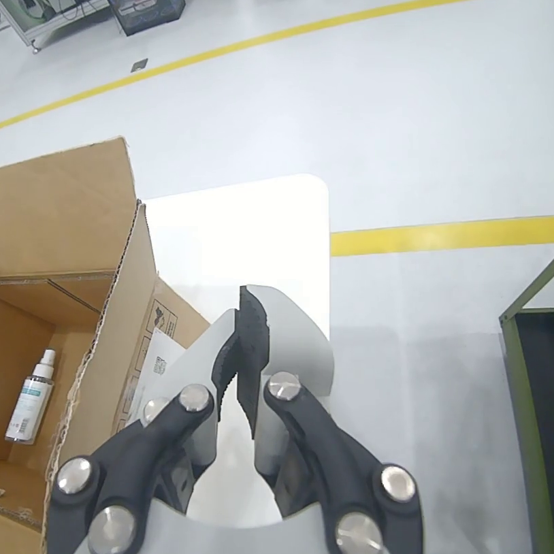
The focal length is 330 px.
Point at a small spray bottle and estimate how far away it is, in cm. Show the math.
Location: (29, 410)
Edge pixels: (18, 442), (51, 349)
Span in the image = √((51 - 18)² + (442 - 349)²) = 99 px
Real span ≈ 13.9 cm
Depth = focal length × real span / span in the image = 330 × 13.9 / 99 = 46.3 cm
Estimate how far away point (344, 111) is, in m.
1.37
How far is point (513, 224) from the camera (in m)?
0.97
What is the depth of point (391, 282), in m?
1.02
